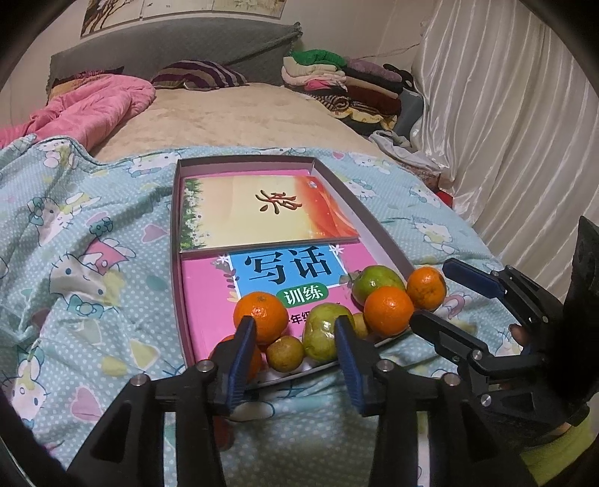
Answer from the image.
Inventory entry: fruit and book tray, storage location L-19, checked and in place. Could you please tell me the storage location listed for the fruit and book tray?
L-19
So how far away from us is the pink workbook near <288, 274> in this picture in mm?
221
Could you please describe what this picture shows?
A bedroom is shown with books and assorted fruit in a shallow tray on a bed covered by a light blue cartoon-print cloth, with black gripper arms in the foreground.
Find which of pixel <412, 222> and the yellow-red book near <262, 210> lies farther from the camera.
pixel <412, 222>
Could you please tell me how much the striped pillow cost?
Sorry, the photo can't show its price.
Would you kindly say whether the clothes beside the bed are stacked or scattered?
They are mostly stacked in a pile.
